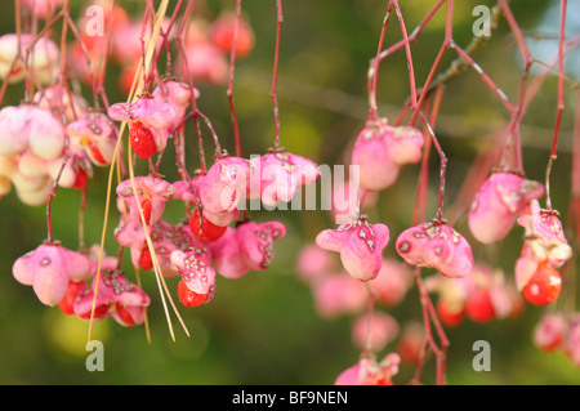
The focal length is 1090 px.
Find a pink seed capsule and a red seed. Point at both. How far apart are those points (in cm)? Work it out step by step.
Pink seed capsule: pixel (52, 271), depth ≈ 17.8 cm
Red seed: pixel (543, 285), depth ≈ 17.0 cm
Gap across the image ≈ 7.8 cm
Depth gap = 17.8 − 17.0 = 0.8 cm
Distance = √(gap across the image² + depth gap²) = √(7.8² + 0.8²) = 7.8 cm
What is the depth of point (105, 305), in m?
0.18
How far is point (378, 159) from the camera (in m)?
0.16
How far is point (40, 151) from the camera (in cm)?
18.2
